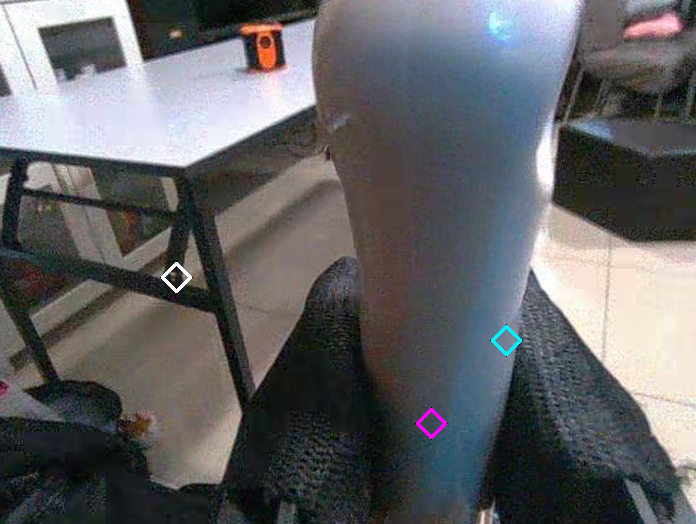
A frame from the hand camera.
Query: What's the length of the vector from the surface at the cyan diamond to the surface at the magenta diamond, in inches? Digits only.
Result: 0.5
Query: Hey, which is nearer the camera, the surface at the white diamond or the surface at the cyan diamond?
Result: surface at the cyan diamond
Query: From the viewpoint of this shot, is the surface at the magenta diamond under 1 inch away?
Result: no
